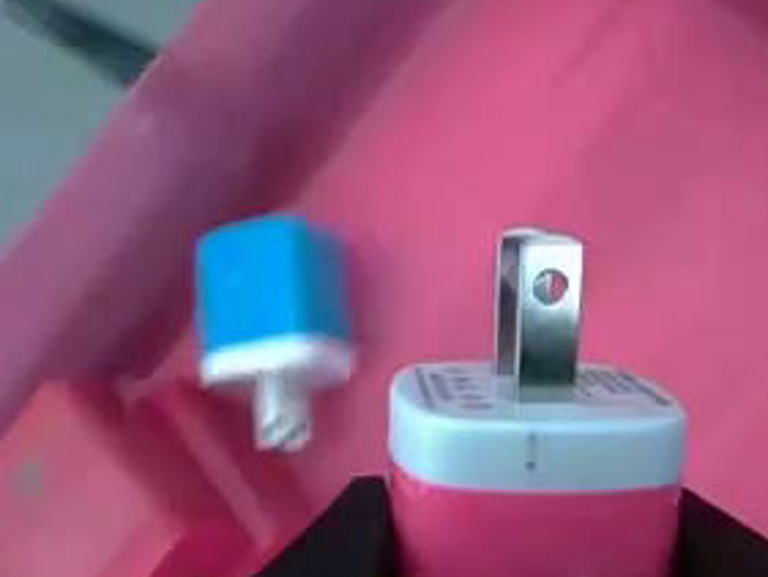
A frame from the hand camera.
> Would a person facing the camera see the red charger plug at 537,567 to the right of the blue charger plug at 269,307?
No
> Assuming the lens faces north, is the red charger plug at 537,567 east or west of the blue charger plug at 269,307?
East
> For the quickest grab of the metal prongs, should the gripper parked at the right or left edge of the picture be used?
Right
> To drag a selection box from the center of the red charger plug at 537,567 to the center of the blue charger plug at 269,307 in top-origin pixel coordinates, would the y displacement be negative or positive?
Negative
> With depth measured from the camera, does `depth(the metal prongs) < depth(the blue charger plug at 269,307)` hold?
Yes
